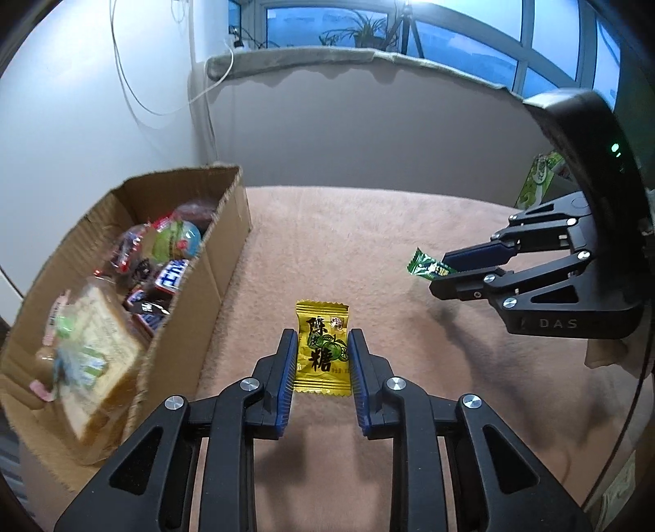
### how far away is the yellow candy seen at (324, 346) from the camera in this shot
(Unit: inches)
The camera is 4.6 inches from the yellow candy seen at (324, 346).

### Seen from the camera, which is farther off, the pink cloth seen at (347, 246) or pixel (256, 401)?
Farther: the pink cloth seen at (347, 246)

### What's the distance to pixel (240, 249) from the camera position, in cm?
About 20.8 centimeters from the camera.

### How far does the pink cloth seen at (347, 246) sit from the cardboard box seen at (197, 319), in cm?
It comes to 14.4 centimeters.

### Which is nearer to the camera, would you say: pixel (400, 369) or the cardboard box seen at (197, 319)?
The cardboard box seen at (197, 319) is closer.

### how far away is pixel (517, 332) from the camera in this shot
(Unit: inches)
About 3.7 inches from the camera.

